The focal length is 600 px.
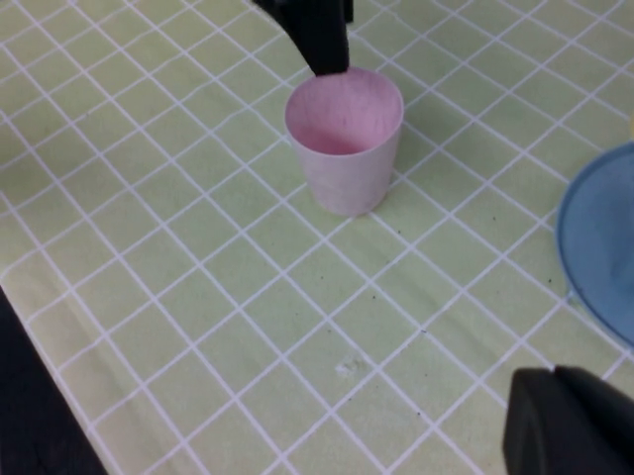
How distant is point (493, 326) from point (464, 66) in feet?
0.808

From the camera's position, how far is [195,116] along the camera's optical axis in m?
0.531

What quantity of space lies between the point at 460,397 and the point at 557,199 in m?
0.173

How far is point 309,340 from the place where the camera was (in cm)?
40.7

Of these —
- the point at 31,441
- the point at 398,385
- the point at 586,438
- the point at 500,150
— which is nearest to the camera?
the point at 586,438

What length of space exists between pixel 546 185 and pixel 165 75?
1.150ft

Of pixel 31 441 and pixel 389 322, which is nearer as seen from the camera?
pixel 389 322

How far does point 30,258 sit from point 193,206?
132 millimetres

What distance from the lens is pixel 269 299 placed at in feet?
1.401

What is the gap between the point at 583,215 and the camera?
1.428 ft

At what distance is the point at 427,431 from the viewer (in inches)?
14.54

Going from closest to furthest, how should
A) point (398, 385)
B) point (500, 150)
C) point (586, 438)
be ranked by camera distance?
point (586, 438)
point (398, 385)
point (500, 150)

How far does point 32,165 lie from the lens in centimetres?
52.4

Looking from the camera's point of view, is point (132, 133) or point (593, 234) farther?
point (132, 133)

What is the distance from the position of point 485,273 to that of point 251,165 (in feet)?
0.676

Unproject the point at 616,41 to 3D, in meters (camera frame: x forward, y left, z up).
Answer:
(0.525, -0.267, 0.179)

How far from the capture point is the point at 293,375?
39.5cm

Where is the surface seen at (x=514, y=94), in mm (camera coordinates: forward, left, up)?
(505, -171, 127)

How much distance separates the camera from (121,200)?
492 millimetres

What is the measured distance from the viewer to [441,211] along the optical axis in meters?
0.451

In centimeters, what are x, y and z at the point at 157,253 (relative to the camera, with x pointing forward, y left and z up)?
(45.9, 11.7, -0.6)

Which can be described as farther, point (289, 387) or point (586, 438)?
point (289, 387)

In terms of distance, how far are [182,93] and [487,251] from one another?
1.007ft
